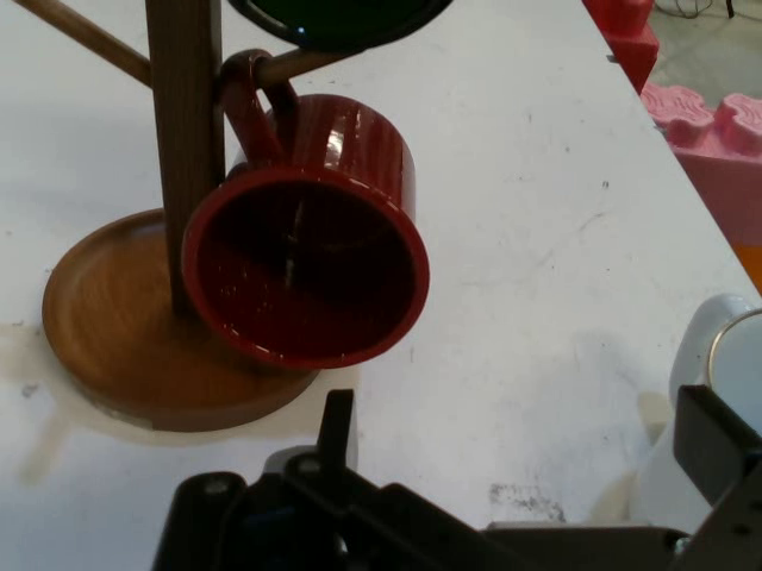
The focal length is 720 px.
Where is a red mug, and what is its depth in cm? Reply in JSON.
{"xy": [305, 262], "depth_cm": 37.5}
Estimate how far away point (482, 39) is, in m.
0.699
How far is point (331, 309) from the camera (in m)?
0.348
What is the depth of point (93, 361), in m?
0.340
